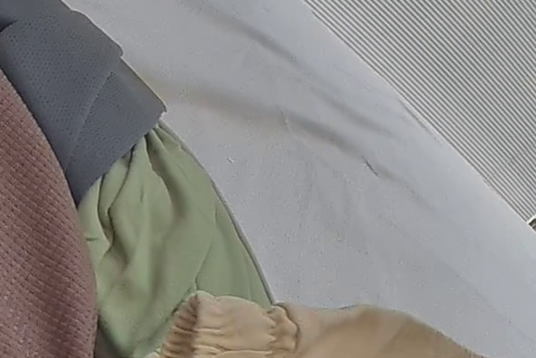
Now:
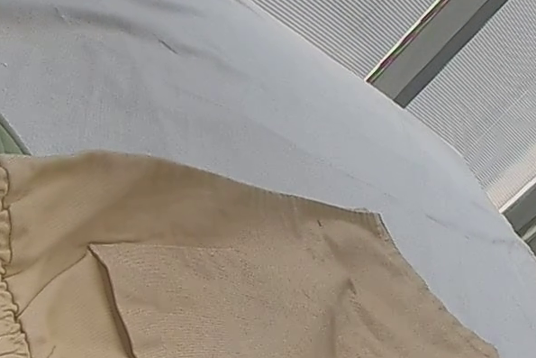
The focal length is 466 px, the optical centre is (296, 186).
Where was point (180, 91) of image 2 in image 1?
[383, 220]
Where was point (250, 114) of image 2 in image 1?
[441, 254]
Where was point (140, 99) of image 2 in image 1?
[349, 224]
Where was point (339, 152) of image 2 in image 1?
[514, 308]
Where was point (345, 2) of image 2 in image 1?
[520, 143]
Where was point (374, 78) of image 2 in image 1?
out of view
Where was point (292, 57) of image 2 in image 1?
[469, 194]
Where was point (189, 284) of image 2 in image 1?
out of view
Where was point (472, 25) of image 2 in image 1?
out of view
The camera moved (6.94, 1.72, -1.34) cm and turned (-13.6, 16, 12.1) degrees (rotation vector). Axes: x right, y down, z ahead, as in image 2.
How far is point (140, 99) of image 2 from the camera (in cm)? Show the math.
Match in image 1: (349, 224)
Lens distortion: too large to triangulate
Estimated depth ≈ 39.0 cm
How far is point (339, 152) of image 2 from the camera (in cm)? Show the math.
Match in image 1: (514, 308)
Lens distortion: too large to triangulate
Estimated depth ≈ 66.9 cm
